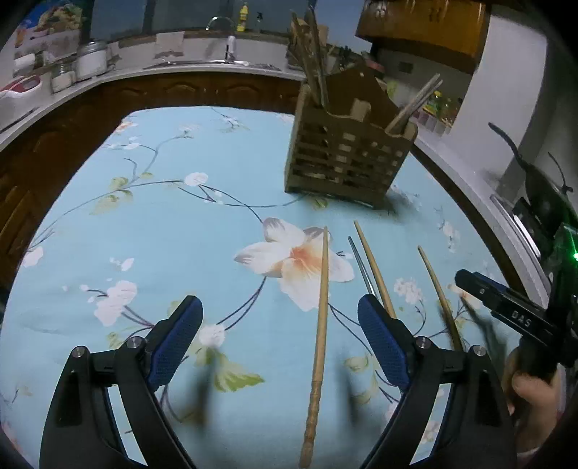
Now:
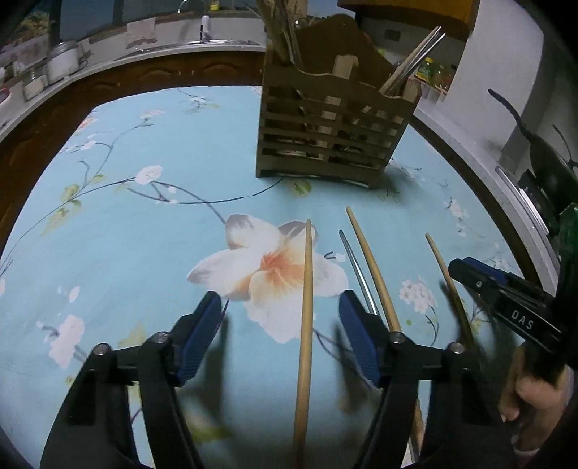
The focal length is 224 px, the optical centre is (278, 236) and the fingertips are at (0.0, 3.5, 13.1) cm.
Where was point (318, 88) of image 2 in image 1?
[339, 127]
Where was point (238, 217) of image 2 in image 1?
[273, 219]
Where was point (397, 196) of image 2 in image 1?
[396, 215]
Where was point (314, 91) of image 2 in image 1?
[336, 128]
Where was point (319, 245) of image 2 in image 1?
[333, 246]
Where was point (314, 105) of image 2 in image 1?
[335, 139]
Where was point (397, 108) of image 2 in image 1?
[399, 144]
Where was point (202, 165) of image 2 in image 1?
[241, 177]
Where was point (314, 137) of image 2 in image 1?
[332, 164]
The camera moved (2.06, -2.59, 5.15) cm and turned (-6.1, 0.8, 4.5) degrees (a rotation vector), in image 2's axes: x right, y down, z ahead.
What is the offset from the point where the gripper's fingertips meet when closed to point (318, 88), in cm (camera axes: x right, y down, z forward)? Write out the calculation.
Same point in image 1: (339, 127)
Lens distortion: too large to triangulate
Depth ≈ 14.6 cm
Right of the camera ≈ 3.1 cm
Down from the camera ≈ -11.7 cm
Offset = (right, down, depth) - fingertips = (3.1, -11.7, 14.6) - (0.0, 3.5, 13.1) = (3.1, -15.2, 1.5) cm
Between the fingers? no
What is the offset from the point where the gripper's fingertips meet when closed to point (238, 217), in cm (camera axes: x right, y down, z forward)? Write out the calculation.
Same point in image 1: (273, 219)
Lens distortion: small
With the camera's turn undone = (273, 219) rotated by (6.1, -0.8, -4.5) degrees = (267, 195)
Shift in x = 267 - 238 = 29 px
Pixels from centre = 267 - 278 = -11 px
Depth = (focal length * move right - pixels from centre * move ahead) / shift = (224 * 2.06 - (-11) * 5.15) / 29 = (461.44 - (-56.65)) / 29 = 518.09 / 29 = 17.9 cm
Right of the camera = (x - centre x) * depth / focal length = (238 - 278) * 17.9 / 224 = -3.2 cm
Down from the camera = (y - centre y) * depth / focal length = (217 - 236) * 17.9 / 224 = -1.5 cm
Offset = (right, down, depth) - fingertips = (-3.2, -1.5, 17.9) - (0.0, 3.5, 13.1) = (-3.2, -5.0, 4.8) cm
Between the fingers? no
